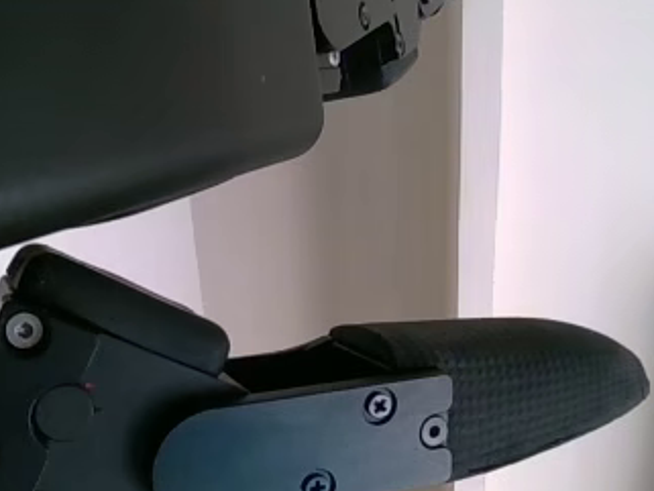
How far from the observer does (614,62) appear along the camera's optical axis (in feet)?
2.338

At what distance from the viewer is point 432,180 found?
0.654 m

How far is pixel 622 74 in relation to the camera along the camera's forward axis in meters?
0.717

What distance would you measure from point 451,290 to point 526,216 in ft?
0.433

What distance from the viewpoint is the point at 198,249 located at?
669 mm

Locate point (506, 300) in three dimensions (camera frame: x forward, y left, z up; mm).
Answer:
(790, -171, -54)

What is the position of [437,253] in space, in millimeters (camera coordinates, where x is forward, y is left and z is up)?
(677, -89, -8)

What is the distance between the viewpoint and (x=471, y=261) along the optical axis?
651 millimetres

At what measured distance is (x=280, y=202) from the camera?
0.661 m

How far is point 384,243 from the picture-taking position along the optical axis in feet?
2.215

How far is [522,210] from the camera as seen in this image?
2.484ft

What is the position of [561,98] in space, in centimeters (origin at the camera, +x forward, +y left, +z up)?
(72.1, -19.9, 12.5)

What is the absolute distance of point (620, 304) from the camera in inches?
31.58
